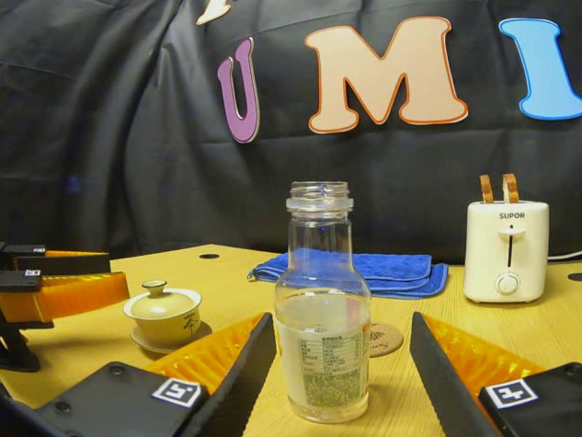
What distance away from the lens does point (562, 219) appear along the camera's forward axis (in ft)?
1.339

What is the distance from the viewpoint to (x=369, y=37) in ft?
1.830

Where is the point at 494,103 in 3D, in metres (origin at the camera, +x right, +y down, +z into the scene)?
(0.404, -0.263, 0.448)

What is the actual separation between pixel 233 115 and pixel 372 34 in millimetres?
477

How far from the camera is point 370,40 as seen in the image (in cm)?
55.8

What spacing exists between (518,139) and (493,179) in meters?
0.112

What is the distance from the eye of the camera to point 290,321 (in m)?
0.148

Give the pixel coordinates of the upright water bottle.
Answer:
(322,303)

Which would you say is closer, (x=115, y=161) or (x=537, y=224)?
(x=537, y=224)

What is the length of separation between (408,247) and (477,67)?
47.7 centimetres

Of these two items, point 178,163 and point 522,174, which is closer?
point 522,174

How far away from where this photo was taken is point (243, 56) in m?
0.789

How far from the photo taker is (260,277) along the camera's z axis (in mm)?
554

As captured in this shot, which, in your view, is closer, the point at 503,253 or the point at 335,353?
the point at 335,353

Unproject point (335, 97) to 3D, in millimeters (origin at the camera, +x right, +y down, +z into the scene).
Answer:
(94, -317, 620)

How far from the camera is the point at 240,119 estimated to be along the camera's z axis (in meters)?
0.815

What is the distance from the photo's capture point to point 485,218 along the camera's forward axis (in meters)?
0.325

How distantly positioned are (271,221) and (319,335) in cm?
66.6
